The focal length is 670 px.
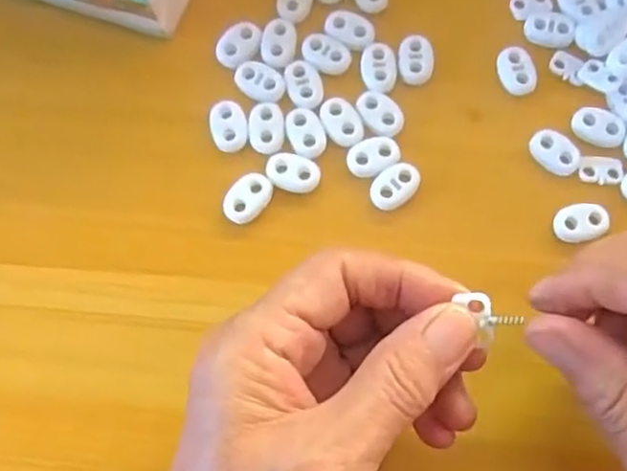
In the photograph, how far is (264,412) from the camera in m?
0.19

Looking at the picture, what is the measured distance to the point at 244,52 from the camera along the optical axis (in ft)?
0.99

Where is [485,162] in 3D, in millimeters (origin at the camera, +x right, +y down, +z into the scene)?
(74, -31, 286)

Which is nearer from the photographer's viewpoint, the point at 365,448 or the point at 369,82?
the point at 365,448

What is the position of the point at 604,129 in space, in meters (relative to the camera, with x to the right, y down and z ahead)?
(0.124, -0.045, 0.279)

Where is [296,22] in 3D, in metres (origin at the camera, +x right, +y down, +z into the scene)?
(-0.007, -0.094, 0.304)

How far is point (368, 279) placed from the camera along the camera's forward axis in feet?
0.68

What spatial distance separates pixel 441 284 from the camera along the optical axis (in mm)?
206

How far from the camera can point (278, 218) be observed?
0.932ft

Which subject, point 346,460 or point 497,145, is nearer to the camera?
point 346,460

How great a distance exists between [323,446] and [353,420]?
0.035 ft

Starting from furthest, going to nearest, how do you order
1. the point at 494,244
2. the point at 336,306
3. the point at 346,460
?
1. the point at 494,244
2. the point at 336,306
3. the point at 346,460

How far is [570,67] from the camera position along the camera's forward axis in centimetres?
29.0

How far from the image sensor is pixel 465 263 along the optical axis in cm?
27.3

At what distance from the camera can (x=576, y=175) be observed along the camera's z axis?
0.912 feet

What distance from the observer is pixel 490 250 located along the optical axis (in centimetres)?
27.4

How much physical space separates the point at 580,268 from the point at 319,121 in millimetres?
138

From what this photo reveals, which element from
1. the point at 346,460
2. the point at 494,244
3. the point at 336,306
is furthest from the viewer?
the point at 494,244

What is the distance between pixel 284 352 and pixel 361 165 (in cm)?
11.1

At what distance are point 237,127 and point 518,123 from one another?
0.397 ft

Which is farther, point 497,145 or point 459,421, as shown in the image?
point 497,145

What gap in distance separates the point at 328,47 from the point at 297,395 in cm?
16.4

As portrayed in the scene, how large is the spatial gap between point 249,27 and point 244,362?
0.17 meters
